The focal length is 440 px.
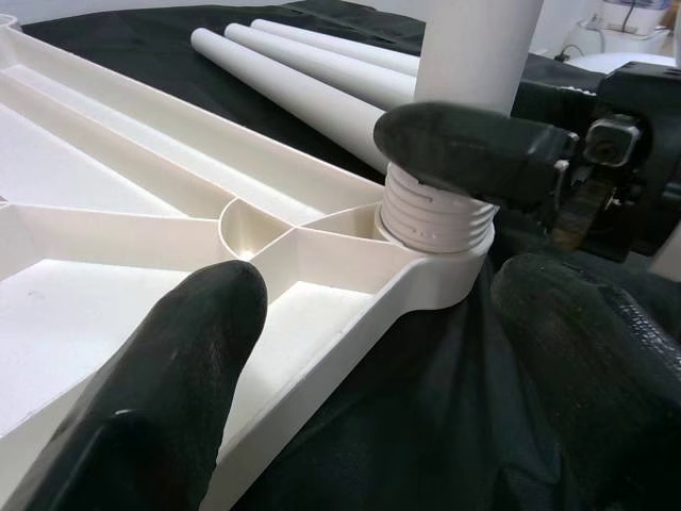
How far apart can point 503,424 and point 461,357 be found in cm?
3.0

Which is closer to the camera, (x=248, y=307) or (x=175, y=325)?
(x=175, y=325)

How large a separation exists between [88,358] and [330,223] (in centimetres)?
10.8

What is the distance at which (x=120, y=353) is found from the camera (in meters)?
0.063

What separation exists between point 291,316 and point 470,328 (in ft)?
0.254

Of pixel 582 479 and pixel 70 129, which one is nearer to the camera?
pixel 582 479

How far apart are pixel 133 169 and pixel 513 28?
0.684ft

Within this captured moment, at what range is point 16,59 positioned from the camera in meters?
0.344

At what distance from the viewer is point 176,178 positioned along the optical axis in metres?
0.226

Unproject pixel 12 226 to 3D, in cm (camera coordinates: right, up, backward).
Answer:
(-14.4, 1.2, -18.6)

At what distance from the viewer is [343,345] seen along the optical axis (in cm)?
14.6

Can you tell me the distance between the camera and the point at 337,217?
194 millimetres

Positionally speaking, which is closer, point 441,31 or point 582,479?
point 582,479

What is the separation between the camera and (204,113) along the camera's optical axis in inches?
10.04

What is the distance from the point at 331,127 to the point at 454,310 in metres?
0.161

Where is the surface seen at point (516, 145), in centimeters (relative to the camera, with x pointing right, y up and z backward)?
(5.2, 3.3, -12.9)

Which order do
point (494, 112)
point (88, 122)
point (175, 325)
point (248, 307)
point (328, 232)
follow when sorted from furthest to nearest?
point (88, 122) → point (328, 232) → point (494, 112) → point (248, 307) → point (175, 325)

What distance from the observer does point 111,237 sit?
191 mm

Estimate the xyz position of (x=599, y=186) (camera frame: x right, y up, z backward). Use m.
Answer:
(0.078, 0.021, -0.130)

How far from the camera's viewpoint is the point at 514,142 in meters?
0.129

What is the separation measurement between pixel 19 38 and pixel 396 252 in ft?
1.204

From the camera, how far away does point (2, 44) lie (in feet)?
1.136

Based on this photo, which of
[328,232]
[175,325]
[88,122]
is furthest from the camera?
[88,122]
